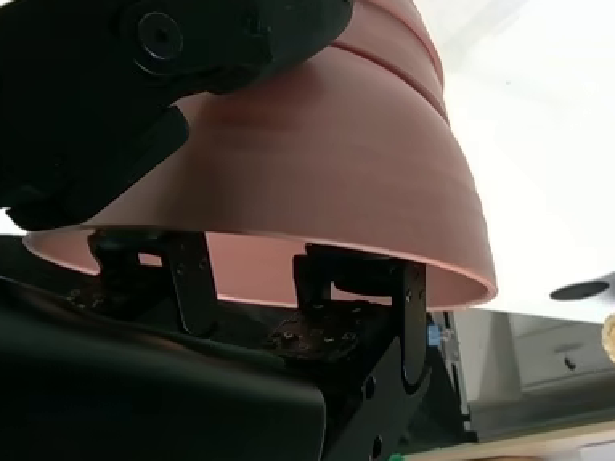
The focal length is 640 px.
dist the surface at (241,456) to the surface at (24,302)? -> 3 cm.
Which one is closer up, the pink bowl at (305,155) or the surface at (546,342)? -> The pink bowl at (305,155).
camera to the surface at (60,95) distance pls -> 8 cm.
